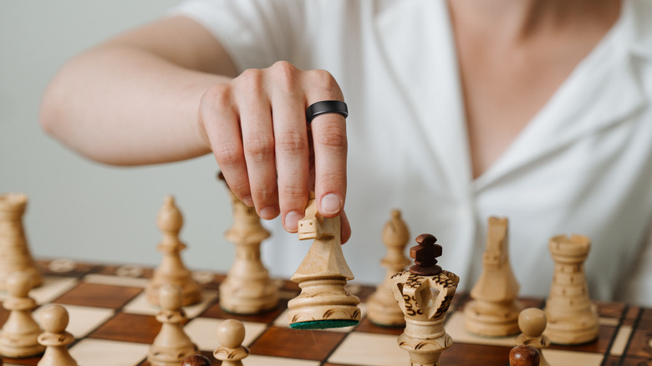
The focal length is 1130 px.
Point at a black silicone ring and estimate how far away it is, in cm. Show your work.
Position in the image: (326, 109)
Opposite edges: (306, 112), (345, 106)
Apparent size = sqrt((345 - 306)**2 + (112 - 106)**2) = 39 px
Physical size ~ 2.0 cm
Distance from the camera = focal length * physical size / apparent size = 1130 * 2.0 / 39 = 57.9 cm
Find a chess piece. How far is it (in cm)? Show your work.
Position in the image: (247, 265)
Opposite edges: (230, 190), (250, 313)
Apparent size = sqrt((250 - 230)**2 + (313 - 190)**2) = 125 px
Physical size ~ 7.9 cm
Distance from the camera = focal length * physical size / apparent size = 1130 * 7.9 / 125 = 71.4 cm
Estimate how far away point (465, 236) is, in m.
0.868
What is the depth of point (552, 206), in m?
0.878
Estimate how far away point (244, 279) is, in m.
0.702
